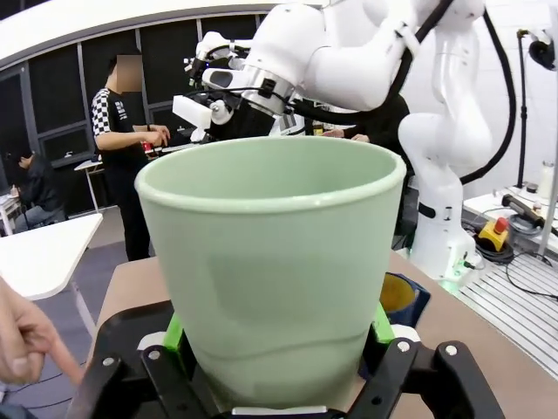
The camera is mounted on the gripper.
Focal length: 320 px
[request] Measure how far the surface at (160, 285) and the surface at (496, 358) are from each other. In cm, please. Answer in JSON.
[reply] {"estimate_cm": 60.1}
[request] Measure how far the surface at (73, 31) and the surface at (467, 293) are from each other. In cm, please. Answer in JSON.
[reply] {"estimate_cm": 488.3}
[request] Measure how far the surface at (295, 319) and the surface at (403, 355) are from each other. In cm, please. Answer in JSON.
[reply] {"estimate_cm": 4.3}
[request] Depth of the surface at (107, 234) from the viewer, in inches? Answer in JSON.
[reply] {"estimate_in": 133.4}
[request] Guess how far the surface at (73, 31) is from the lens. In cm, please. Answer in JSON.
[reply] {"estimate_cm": 311.6}
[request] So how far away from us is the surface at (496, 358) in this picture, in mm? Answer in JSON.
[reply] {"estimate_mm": 320}
